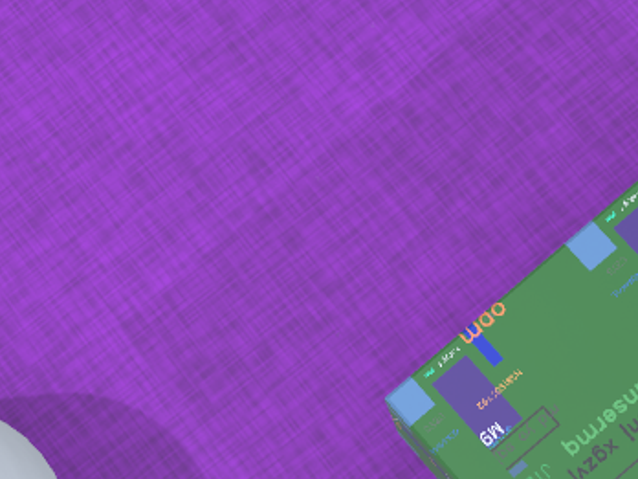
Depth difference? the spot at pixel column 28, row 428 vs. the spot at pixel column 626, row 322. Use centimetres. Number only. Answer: 8.5
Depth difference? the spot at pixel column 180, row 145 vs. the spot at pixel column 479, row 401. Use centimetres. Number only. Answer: 9.9
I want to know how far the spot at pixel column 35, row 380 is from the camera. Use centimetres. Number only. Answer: 56.7
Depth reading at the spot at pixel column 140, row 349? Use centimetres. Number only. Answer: 56.6
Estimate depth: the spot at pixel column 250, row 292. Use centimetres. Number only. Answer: 56.7
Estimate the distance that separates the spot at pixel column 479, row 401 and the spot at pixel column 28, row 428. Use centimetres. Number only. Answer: 14.8
